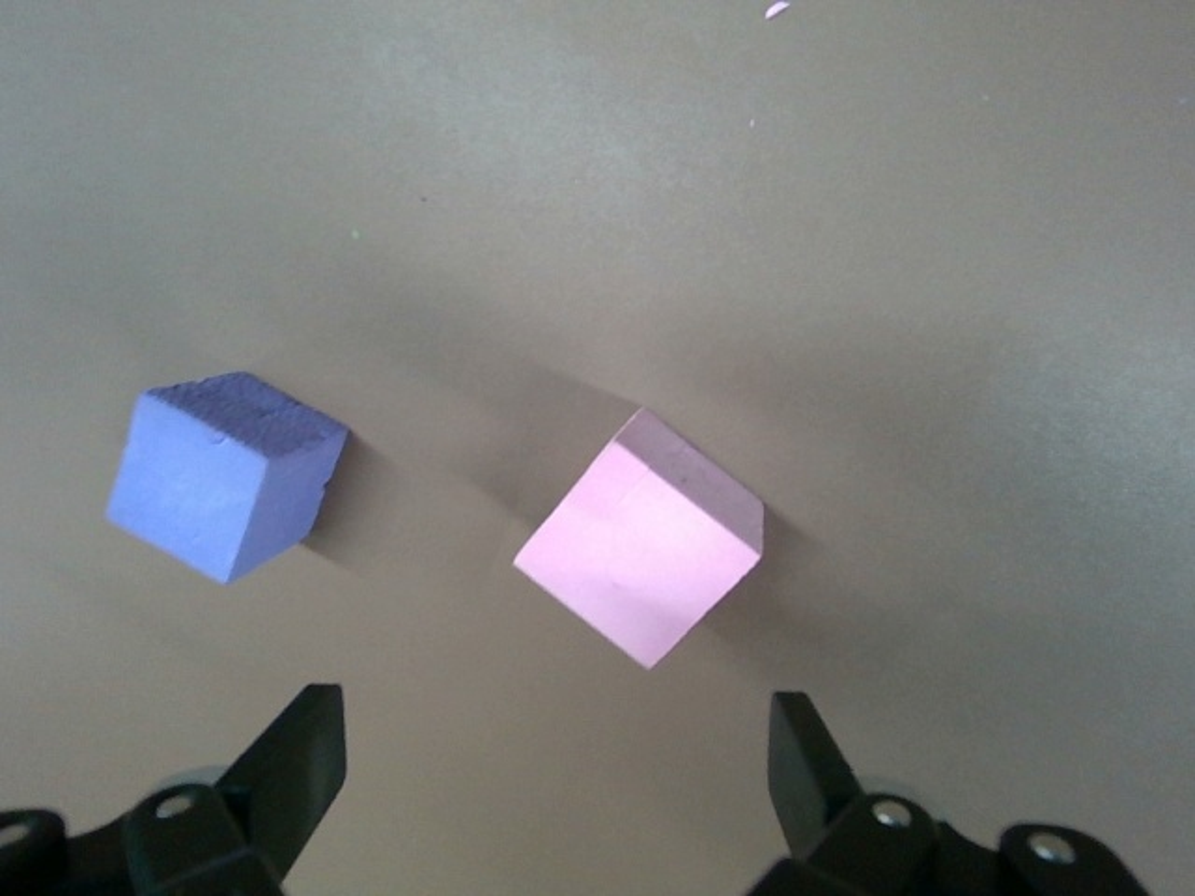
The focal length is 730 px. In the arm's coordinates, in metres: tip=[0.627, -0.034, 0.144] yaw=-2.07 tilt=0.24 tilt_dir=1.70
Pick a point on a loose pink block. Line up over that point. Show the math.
Loose pink block: at (645, 542)
Going straight down, the gripper lands at: (624, 576)
Offset right in the image ≈ 0.007 m
Offset up in the image ≈ 0.014 m
Image right, in the arm's axes = (cos(yaw), sin(yaw)) = (cos(-2.07), sin(-2.07)) = (-0.479, -0.878)
Image up, in the arm's axes = (-sin(yaw), cos(yaw)) = (0.878, -0.479)
Move = offset right * image right + offset up * image up = 0.007 * (-0.479, -0.878) + 0.014 * (0.878, -0.479) = (0.009, -0.013) m
Target = tip + move = (0.627, -0.034) + (0.009, -0.013) = (0.636, -0.047) m
Length of the move = sqrt(0.009^2 + (-0.013)^2) = 0.016 m
Lined up to begin with (within 0.02 m)? 0.016 < 0.02, so yes
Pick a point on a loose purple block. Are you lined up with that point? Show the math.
Loose purple block: at (223, 478)
Going straight down, the gripper lands at: (624, 576)
Offset right in the image ≈ -0.156 m
Offset up in the image ≈ 0.029 m
Image right, in the arm's axes = (cos(yaw), sin(yaw)) = (cos(-2.07), sin(-2.07)) = (-0.479, -0.878)
Image up, in the arm's axes = (-sin(yaw), cos(yaw)) = (0.878, -0.479)
Move = offset right * image right + offset up * image up = -0.156 * (-0.479, -0.878) + 0.029 * (0.878, -0.479) = (0.100, 0.123) m
Target = tip + move = (0.627, -0.034) + (0.100, 0.123) = (0.727, 0.089) m
Length of the move = sqrt(0.100^2 + 0.123^2) = 0.159 m
Lined up (within 0.02 m)? 0.159 >= 0.02, so no
